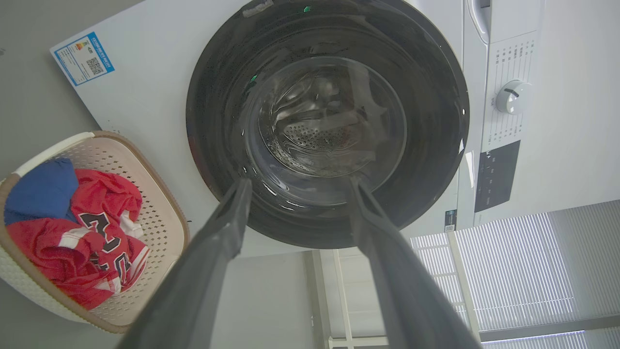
Operator: How much distance separates the camera from pixel (85, 262), in mm?
Robot: 354 millimetres
Operator: Who's farther from the camera here, pixel (57, 199) or pixel (54, 23)?
Robot: pixel (54, 23)
Operator: Find which of pixel (277, 201) and pixel (225, 115) lies farther from the camera.
Robot: pixel (277, 201)
